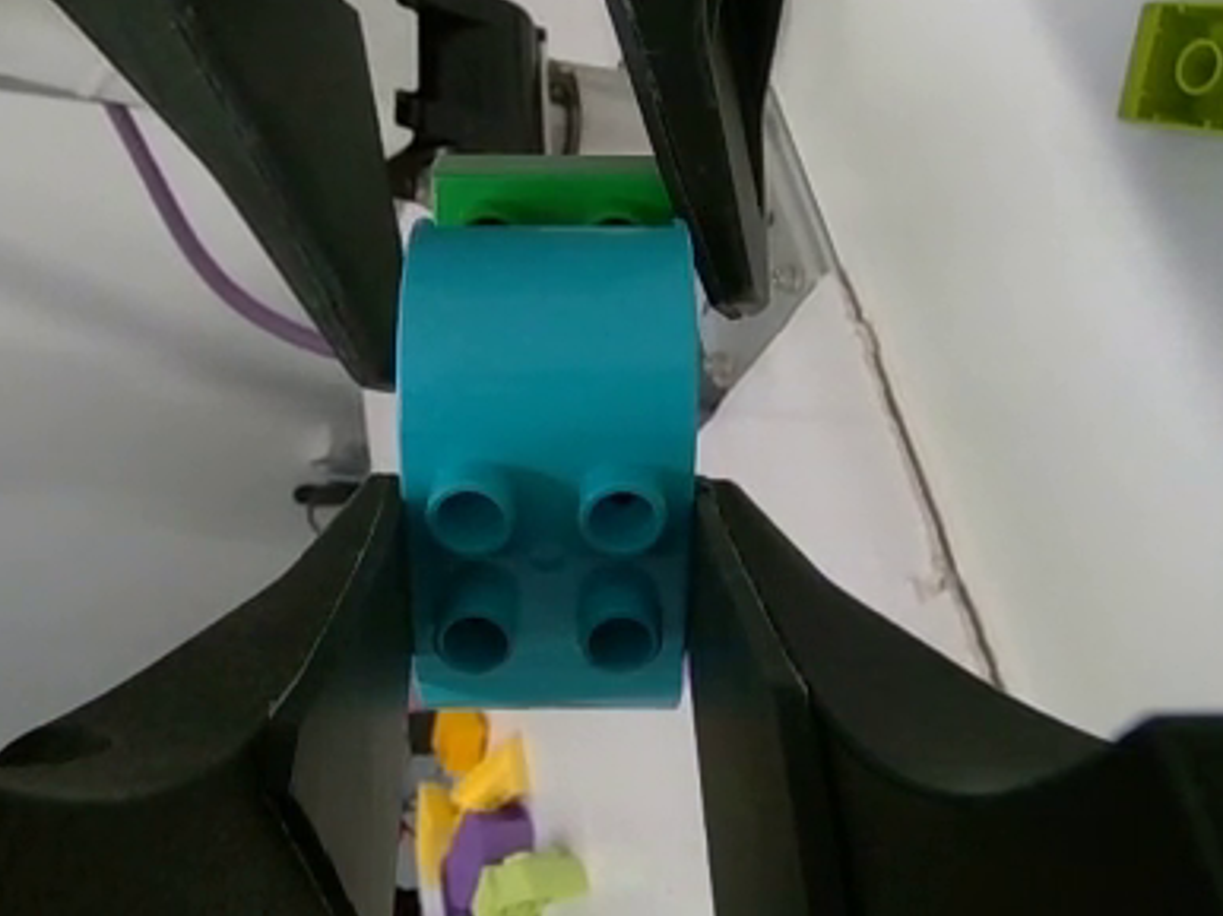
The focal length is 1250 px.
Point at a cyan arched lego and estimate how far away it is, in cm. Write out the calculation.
Position in the image: (549, 353)
Edges: (549, 229), (549, 705)
Size in the image = 705 − 229 = 476 px
Real size ≈ 5.4 cm
Distance = focal length × real size ÷ size in the image = 1250 × 5.4 ÷ 476 = 14.2 cm
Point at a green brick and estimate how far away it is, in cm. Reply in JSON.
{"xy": [1205, 71], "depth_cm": 31.1}
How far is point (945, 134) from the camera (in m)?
0.420
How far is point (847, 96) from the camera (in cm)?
47.3
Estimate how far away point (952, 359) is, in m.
0.409
